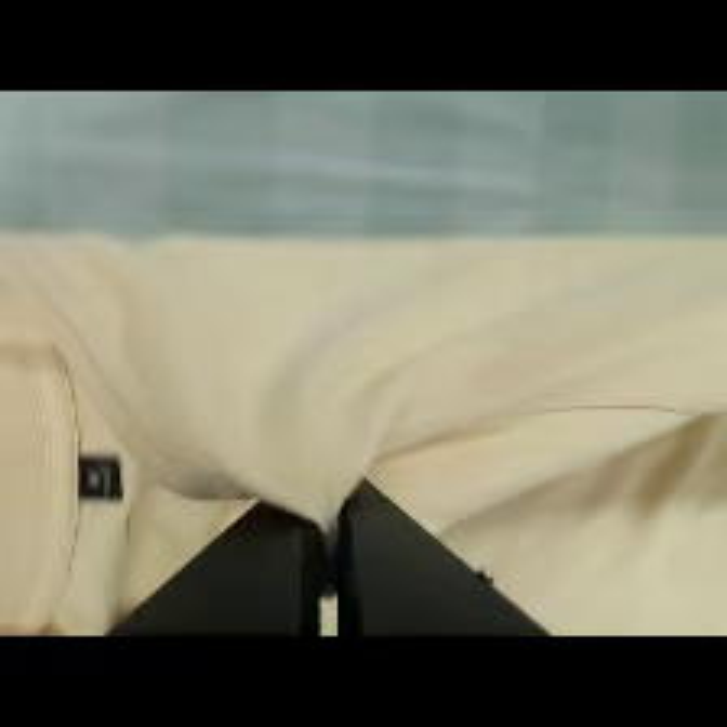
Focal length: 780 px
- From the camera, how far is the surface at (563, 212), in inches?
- Roughly 12.8 in from the viewpoint.
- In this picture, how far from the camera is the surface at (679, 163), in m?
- Maybe 0.347 m.
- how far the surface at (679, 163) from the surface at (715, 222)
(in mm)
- 36 mm
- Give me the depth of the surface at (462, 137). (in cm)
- The depth is 30.1 cm.
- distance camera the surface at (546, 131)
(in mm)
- I'd estimate 315 mm.
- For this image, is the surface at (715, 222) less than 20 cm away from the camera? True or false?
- False.
